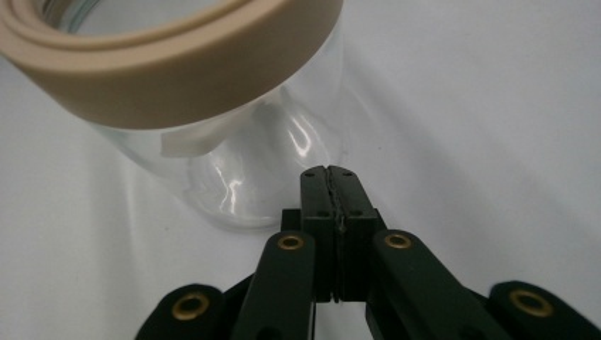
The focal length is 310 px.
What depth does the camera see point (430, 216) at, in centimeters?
12.5 cm
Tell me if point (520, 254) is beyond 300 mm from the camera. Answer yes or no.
no
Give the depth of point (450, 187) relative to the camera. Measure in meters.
0.129 m
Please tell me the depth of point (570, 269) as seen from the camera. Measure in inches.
4.3 in
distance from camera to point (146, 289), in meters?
0.130 m
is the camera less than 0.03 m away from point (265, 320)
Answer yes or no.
no
